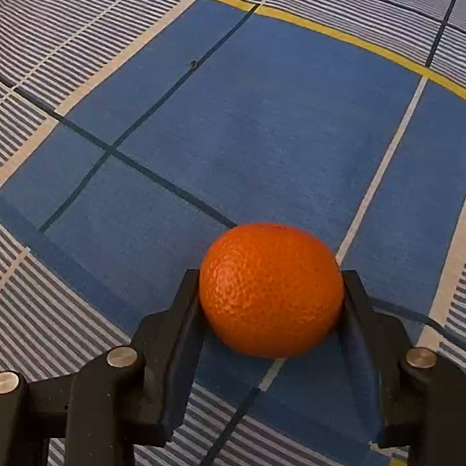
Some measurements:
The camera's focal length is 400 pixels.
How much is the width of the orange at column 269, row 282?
3.6 cm
